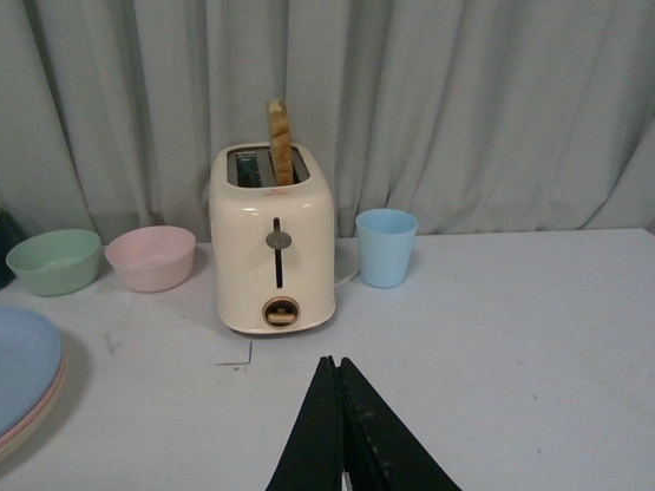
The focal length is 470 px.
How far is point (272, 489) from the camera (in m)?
0.065
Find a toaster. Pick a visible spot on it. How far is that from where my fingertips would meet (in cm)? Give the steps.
Where the fingertips would meet: at (314, 366), depth ≈ 10.0 cm
Toaster: at (273, 231), depth ≈ 45.4 cm
Ahead = object depth - fingertip depth = 45.4 - 10.0 = 35.4 cm
Right of the fingertips ≈ -1.2 cm
Down from the fingertips ≈ -5.0 cm
Total distance = √(ahead² + right² + down²) = √(35.4² + (-1.2)² + (-5.0)²) = 35.8 cm
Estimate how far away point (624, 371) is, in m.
0.470
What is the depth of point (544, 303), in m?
0.570
